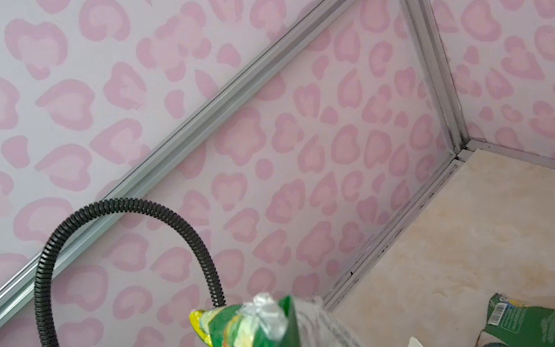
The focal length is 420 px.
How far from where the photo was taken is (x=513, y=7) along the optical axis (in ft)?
2.04

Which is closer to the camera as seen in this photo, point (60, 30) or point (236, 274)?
point (60, 30)

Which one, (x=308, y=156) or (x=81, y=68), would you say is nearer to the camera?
(x=81, y=68)

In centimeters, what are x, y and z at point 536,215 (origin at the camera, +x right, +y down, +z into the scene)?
(42.0, 6.4, 66.1)

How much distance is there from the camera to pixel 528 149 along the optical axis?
30.38 inches

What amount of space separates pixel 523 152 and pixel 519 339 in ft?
1.22

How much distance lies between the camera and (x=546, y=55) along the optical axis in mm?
627

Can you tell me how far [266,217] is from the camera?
0.73 meters

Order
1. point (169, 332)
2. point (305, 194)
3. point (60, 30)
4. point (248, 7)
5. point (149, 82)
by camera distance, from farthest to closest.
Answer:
point (305, 194) → point (169, 332) → point (248, 7) → point (149, 82) → point (60, 30)

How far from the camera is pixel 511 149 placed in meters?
0.79

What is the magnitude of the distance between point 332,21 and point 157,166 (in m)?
0.36

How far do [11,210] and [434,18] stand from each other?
0.72 meters

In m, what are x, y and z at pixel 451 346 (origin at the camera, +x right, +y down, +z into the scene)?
(0.253, 0.236, 0.589)

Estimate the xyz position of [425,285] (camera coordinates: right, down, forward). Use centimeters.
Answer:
(24.6, 17.6, 67.9)

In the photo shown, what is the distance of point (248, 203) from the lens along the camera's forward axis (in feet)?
2.30

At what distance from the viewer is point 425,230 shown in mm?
756

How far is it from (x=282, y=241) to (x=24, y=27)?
48.6 centimetres

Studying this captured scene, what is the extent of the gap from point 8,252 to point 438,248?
65.0cm

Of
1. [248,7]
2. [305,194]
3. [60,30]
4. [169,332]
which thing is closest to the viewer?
[60,30]

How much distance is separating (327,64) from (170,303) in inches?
17.86

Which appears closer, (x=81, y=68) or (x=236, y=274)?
(x=81, y=68)

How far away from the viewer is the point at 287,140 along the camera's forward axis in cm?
70.9

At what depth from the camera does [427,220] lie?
768mm
